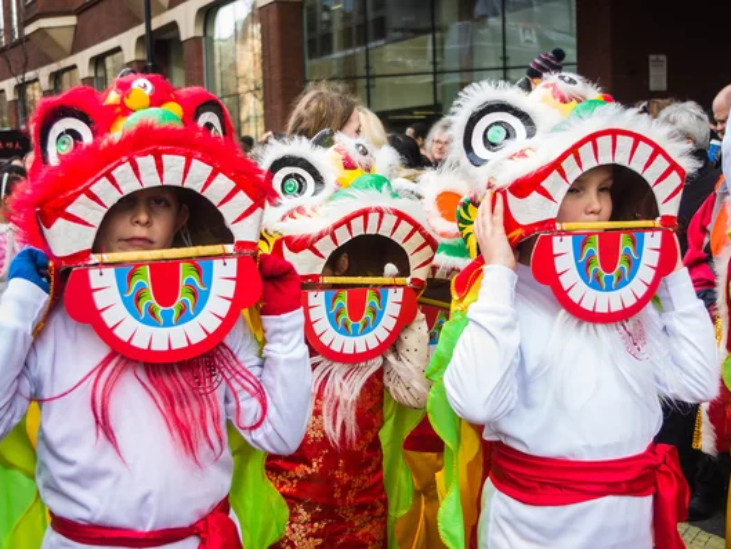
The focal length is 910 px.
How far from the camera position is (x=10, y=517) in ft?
7.69

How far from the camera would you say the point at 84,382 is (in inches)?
78.7

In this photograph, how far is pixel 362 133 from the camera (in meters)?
4.03

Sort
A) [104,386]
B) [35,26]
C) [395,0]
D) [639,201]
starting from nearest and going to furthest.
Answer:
[104,386] → [639,201] → [395,0] → [35,26]

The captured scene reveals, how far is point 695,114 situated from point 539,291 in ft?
10.5

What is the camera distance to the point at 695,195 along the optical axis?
493 cm

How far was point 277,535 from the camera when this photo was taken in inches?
98.7

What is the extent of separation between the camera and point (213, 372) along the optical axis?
213 centimetres

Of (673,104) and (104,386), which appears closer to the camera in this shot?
(104,386)

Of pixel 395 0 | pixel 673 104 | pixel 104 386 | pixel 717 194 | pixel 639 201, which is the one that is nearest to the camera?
pixel 104 386

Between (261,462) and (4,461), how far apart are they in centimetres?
66

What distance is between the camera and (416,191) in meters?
3.33

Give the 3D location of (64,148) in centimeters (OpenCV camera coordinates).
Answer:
(-75, -31, 225)

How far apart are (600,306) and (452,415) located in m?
0.54

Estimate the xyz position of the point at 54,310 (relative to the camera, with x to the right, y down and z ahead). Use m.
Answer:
(-0.70, 0.08, 2.04)

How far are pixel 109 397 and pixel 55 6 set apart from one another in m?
23.3

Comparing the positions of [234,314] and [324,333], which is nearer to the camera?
[234,314]

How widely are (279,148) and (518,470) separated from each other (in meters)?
1.62

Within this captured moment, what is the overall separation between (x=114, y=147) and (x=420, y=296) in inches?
60.7

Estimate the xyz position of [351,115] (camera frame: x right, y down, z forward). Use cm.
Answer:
(-6, -70, 400)

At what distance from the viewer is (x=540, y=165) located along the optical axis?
7.37 ft

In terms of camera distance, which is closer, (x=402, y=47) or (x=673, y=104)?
(x=673, y=104)

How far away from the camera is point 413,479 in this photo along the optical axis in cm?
331
